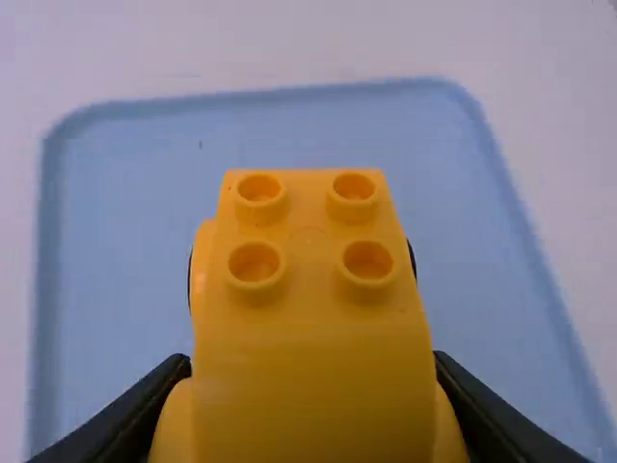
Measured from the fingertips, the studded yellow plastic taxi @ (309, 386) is 3.2 centimetres away.
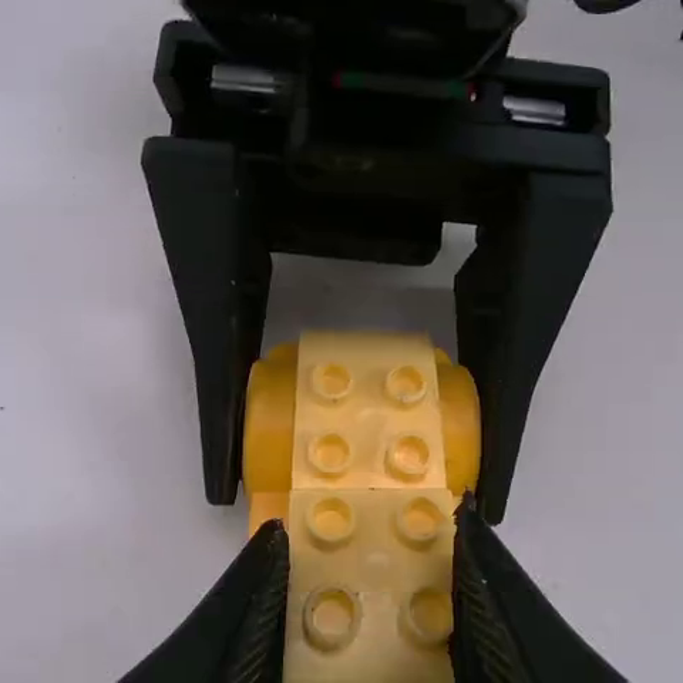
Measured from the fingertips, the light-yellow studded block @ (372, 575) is 0.4 centimetres away.
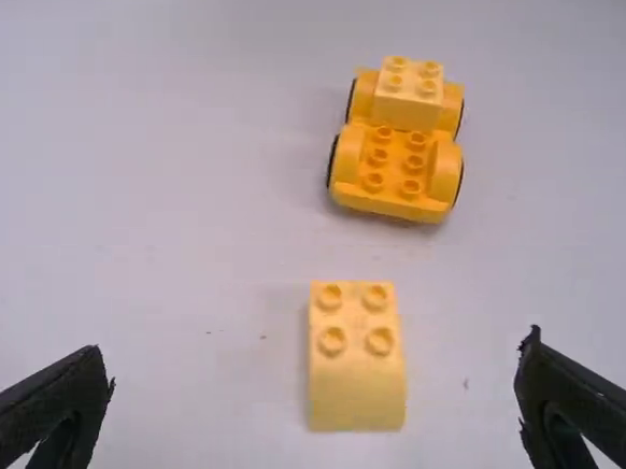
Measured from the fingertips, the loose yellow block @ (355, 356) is 5.4 centimetres away.
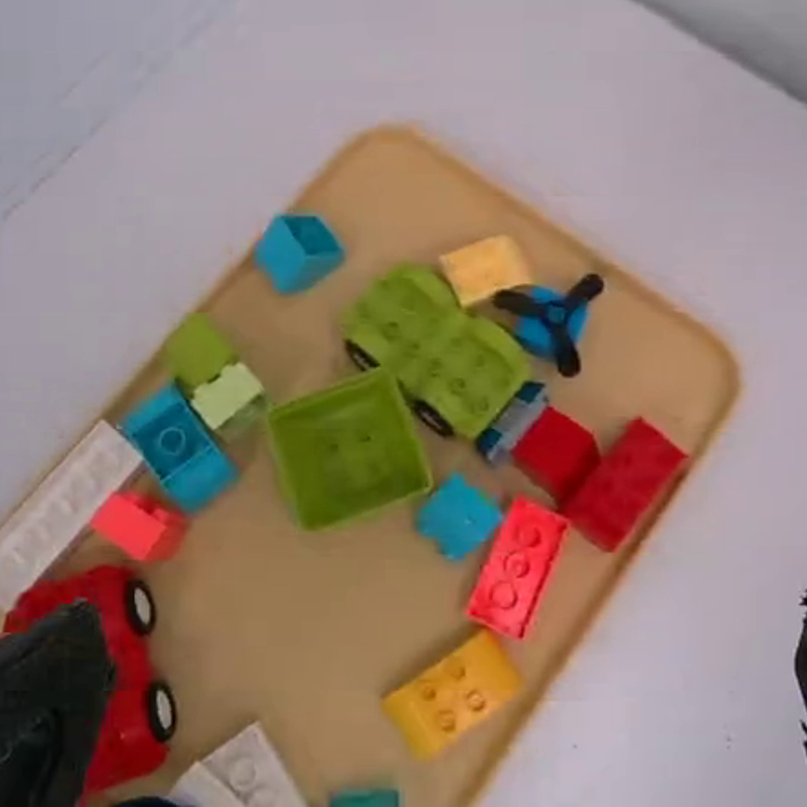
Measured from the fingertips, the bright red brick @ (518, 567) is 26.6 centimetres away.
